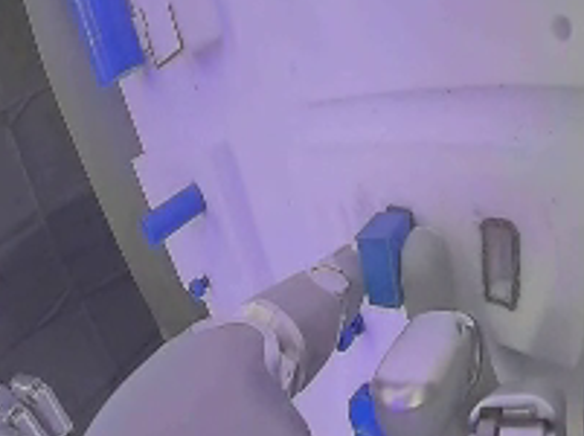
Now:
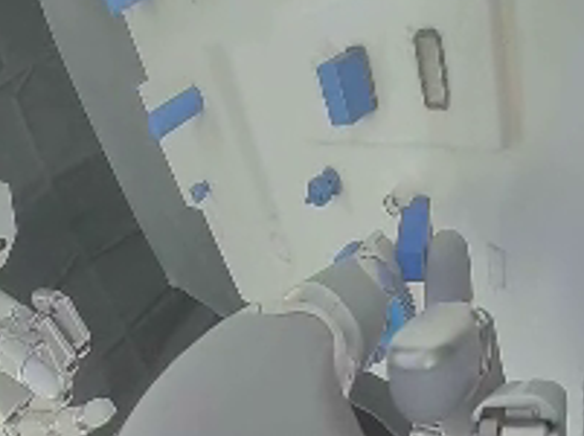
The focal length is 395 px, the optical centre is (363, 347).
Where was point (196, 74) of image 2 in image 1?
[198, 172]
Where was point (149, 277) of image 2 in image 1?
[142, 320]
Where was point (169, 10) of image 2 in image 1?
[169, 91]
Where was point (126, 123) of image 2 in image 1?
[121, 190]
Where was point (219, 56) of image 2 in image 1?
[225, 159]
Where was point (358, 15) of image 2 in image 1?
[409, 173]
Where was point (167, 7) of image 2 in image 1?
[165, 87]
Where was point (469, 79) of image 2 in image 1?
[548, 289]
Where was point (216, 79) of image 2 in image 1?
[221, 185]
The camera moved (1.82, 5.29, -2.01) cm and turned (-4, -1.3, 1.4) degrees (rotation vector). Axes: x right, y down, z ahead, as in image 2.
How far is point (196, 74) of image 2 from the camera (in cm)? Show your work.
Match in image 1: (198, 172)
Lens distortion: too large to triangulate
Estimated depth ≈ 23.4 cm
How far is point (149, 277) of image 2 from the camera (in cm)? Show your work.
Match in image 1: (142, 320)
Lens distortion: too large to triangulate
Estimated depth ≈ 123.5 cm
